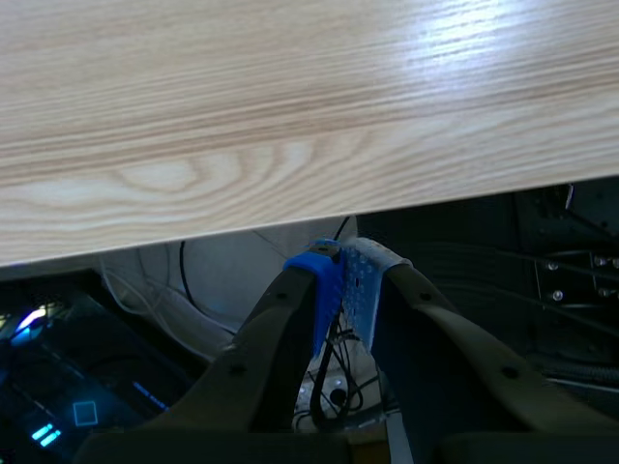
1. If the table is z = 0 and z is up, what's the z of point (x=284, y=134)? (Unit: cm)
About 0.0 cm
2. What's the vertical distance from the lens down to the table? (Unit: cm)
About 16.6 cm
